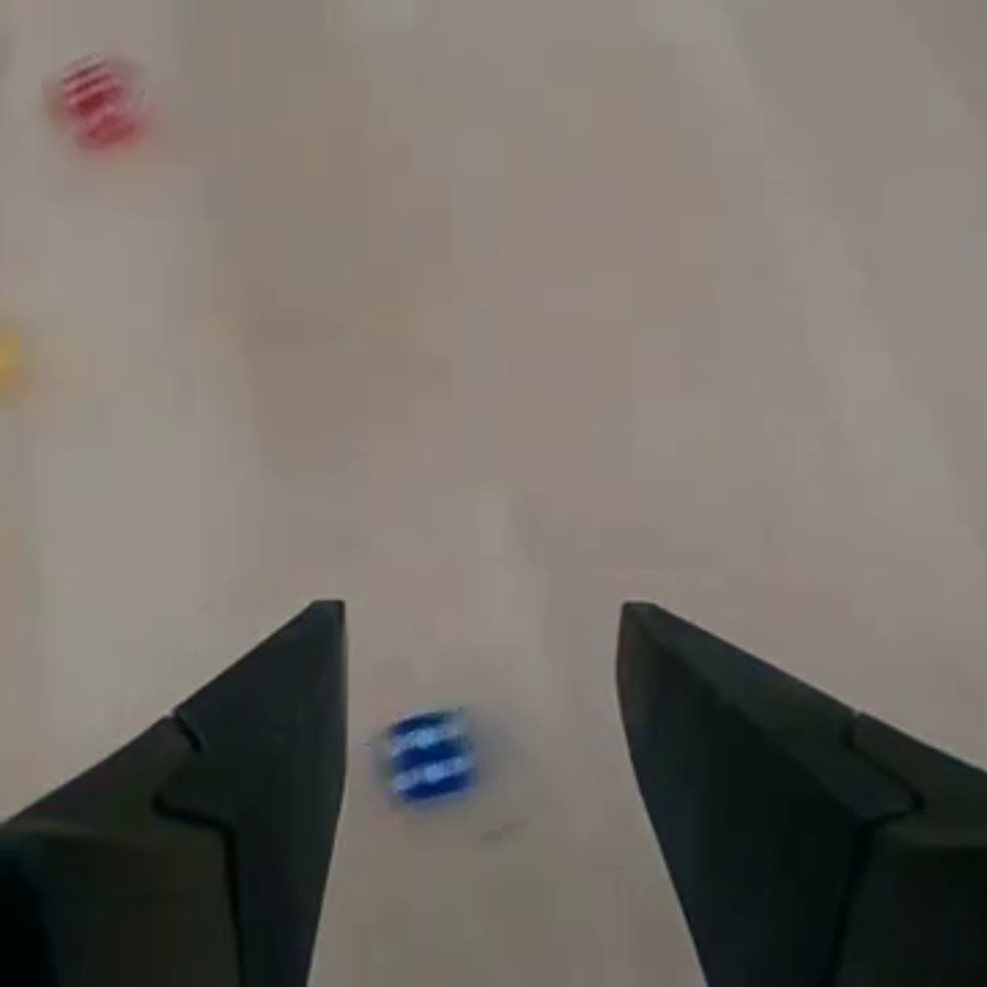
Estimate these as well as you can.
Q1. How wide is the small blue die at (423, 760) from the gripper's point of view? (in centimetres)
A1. My estimate is 1.5 centimetres.

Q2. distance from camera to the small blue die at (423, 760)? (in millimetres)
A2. I'd say 158 millimetres.

